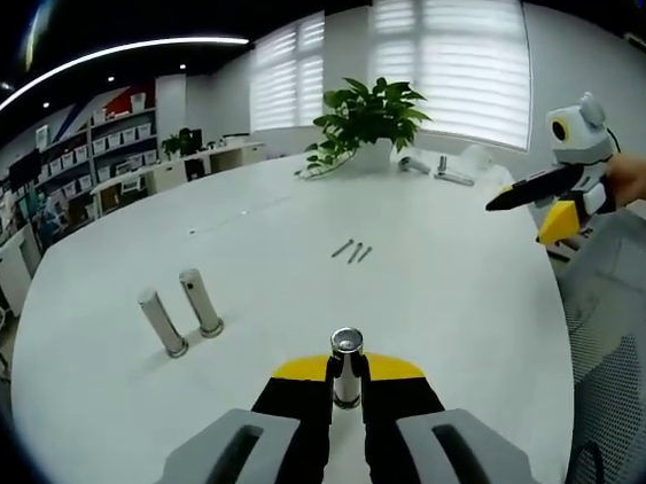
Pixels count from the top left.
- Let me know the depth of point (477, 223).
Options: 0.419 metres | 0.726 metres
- 0.419 metres
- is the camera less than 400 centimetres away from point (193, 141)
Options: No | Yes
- Yes
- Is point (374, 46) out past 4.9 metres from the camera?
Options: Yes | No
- No
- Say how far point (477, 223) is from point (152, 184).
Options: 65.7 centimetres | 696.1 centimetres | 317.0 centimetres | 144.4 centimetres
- 317.0 centimetres
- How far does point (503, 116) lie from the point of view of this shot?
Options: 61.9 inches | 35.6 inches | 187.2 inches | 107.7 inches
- 61.9 inches
